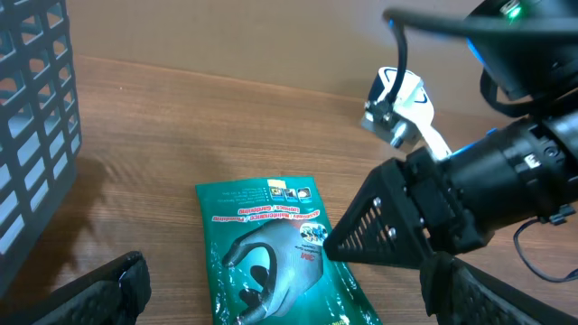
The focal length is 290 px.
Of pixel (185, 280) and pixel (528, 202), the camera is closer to pixel (528, 202).
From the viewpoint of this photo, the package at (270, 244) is 0.27 metres away.
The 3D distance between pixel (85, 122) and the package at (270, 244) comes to 0.31 metres.
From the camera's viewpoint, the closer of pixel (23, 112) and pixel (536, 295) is pixel (23, 112).
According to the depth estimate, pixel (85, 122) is 0.39 metres from the camera.
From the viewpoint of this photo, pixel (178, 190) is 0.33 metres away.
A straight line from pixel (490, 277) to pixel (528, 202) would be 0.13 metres long.
